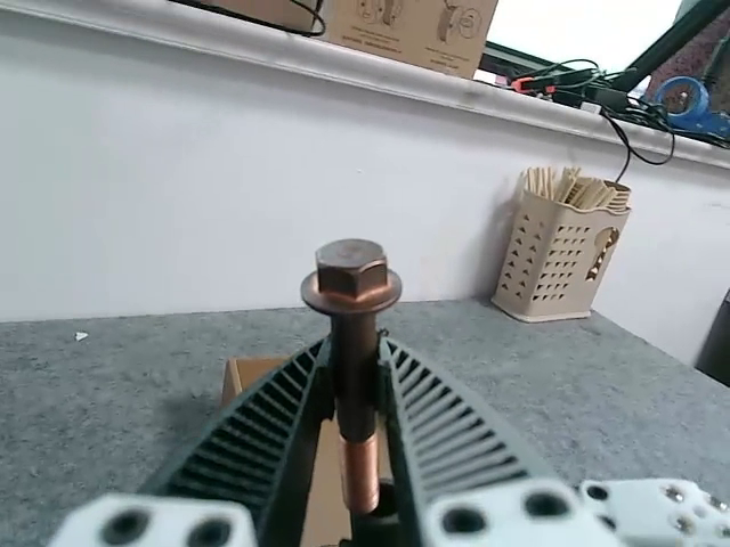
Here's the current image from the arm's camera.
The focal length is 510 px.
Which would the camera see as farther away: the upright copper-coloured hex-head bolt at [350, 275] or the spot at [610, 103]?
the spot at [610, 103]
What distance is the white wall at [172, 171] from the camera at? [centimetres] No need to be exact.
about 47 cm
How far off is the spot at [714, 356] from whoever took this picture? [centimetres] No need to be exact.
about 124 cm
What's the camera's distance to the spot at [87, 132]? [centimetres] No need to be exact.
about 42 cm
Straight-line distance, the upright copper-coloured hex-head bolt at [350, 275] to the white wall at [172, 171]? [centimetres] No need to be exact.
about 41 cm
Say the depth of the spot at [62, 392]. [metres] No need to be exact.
about 0.37 m
